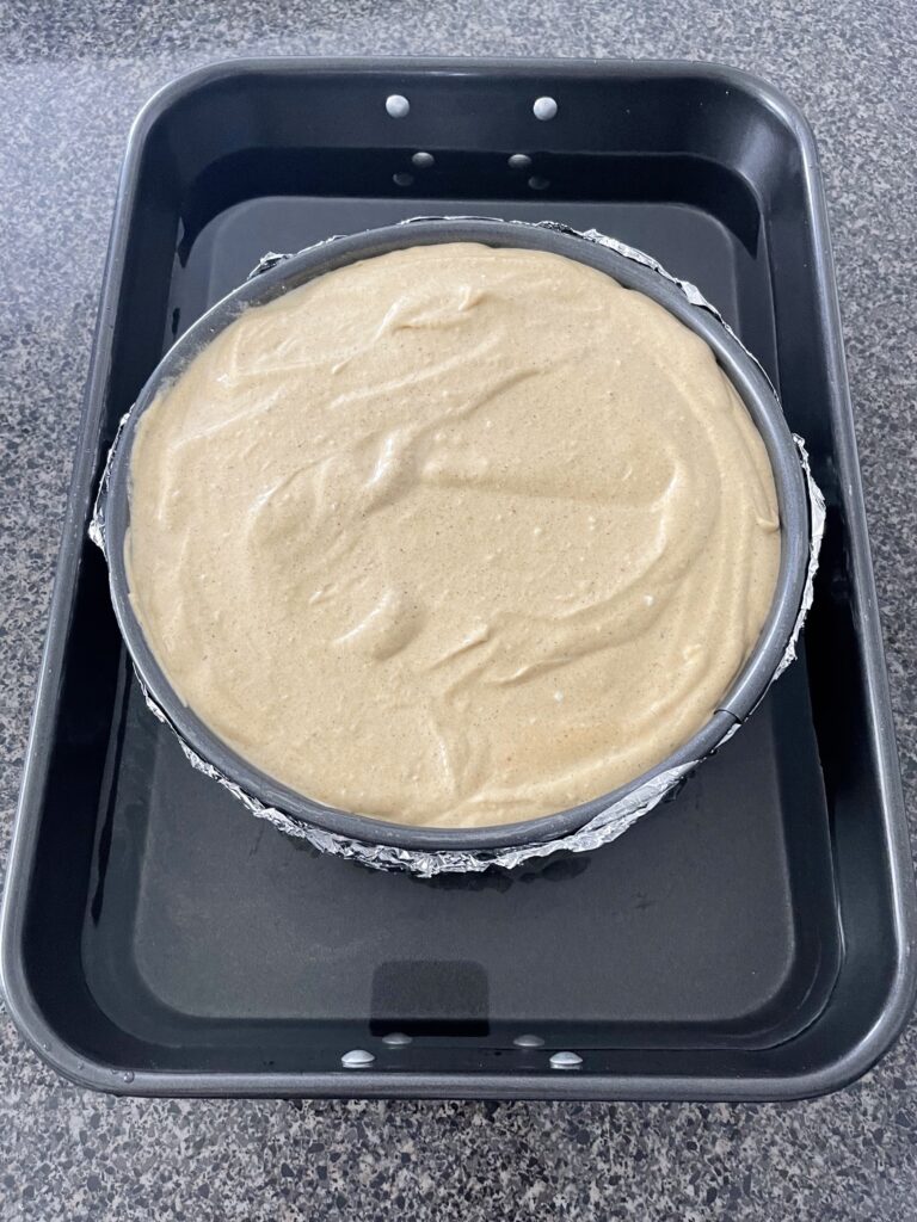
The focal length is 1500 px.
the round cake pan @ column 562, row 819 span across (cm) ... 23.0
